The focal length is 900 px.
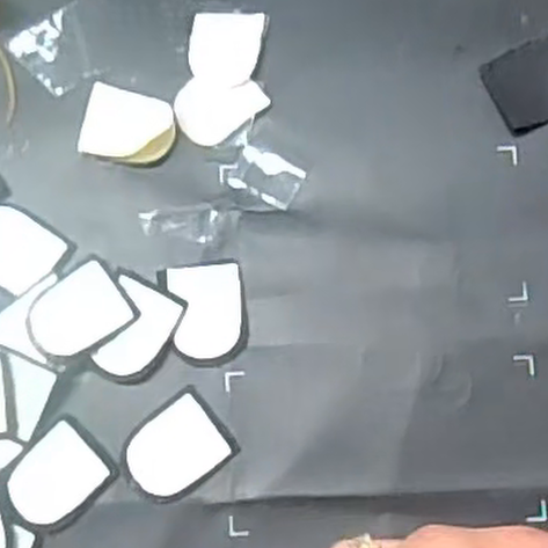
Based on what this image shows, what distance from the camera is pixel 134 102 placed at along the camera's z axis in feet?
1.019

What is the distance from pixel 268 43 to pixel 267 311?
0.308ft

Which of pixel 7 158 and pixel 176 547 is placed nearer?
pixel 176 547

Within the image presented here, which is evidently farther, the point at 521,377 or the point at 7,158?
the point at 7,158

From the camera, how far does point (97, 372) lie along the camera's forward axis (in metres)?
0.296

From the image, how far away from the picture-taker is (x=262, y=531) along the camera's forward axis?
0.935 feet

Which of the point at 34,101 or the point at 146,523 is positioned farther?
the point at 34,101

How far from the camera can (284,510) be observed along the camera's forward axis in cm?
28.6

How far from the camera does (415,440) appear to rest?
0.937ft

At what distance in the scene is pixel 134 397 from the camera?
0.296 meters

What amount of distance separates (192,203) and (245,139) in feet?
0.094

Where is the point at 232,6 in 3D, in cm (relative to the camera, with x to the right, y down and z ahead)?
(-1.4, -9.4, 32.1)

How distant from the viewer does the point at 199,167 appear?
310 millimetres

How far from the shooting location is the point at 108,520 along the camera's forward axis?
289 mm

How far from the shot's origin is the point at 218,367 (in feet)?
0.977

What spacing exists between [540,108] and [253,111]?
0.098m

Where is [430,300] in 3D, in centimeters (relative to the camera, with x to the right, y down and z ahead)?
(5.2, 0.9, 29.5)

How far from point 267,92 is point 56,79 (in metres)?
0.073

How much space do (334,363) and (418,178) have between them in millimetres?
69

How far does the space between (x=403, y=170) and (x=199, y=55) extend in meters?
0.081

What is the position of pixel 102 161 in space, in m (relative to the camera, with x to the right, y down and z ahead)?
(-0.058, -0.038, 0.311)
